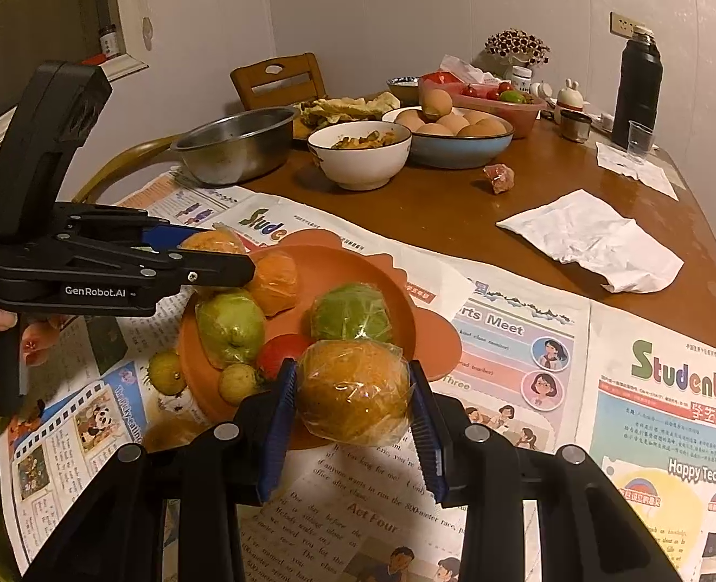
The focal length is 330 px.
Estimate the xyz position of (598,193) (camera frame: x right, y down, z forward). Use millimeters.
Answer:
(317, -126, 340)

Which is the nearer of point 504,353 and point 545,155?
point 504,353

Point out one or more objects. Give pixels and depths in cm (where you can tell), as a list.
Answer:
- newspaper (518,418): 15.4 cm
- brown table (436,206): 32.3 cm
- red tomato (285,353)
- orange plate (426,347): 16.4 cm
- crumpled napkin (594,239): 25.8 cm
- pale green apple (230,328): 17.1 cm

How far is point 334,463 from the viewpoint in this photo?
0.147 meters

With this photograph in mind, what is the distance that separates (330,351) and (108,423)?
6.91 inches

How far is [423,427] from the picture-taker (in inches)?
3.42

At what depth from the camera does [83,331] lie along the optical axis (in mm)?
224

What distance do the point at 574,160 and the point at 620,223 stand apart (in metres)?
0.209

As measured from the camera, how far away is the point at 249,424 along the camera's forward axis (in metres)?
0.079

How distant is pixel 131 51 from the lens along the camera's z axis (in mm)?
671

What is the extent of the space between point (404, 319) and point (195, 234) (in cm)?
13.7

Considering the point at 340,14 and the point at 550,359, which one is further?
the point at 340,14

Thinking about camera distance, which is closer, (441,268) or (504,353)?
(504,353)

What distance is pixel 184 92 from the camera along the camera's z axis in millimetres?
931

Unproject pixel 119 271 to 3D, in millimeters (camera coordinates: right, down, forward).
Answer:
(-96, -8, 109)

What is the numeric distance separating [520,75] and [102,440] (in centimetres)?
95.2

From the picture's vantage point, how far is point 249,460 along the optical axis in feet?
0.224

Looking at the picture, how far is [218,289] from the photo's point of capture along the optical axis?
0.184m
